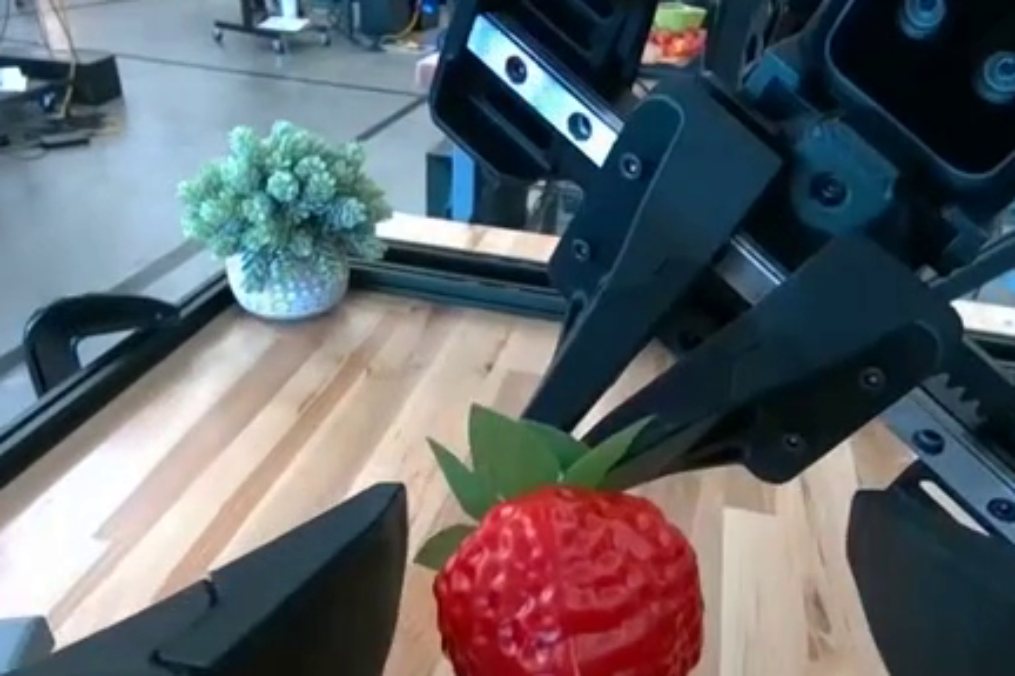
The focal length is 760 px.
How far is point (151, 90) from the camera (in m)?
4.49
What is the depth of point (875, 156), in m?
0.14
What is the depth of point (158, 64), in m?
4.98
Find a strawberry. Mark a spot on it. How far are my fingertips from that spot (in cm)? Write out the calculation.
Where the fingertips would meet: at (631, 535), depth ≈ 11.0 cm
Strawberry: at (572, 620), depth ≈ 7.9 cm
Ahead = object depth − fingertip depth = 7.9 − 11.0 = -3.1 cm
Right of the fingertips ≈ -0.9 cm
Down from the fingertips ≈ 0.4 cm
Total distance = √(ahead² + right² + down²) = √((-3.1)² + (-0.9)² + 0.4²) = 3.3 cm
